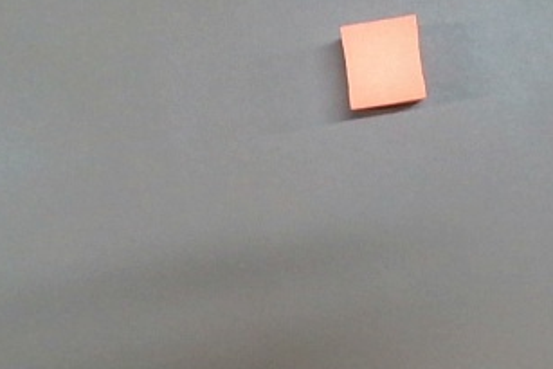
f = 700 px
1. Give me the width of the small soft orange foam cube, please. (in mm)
58 mm
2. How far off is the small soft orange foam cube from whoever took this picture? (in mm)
543 mm
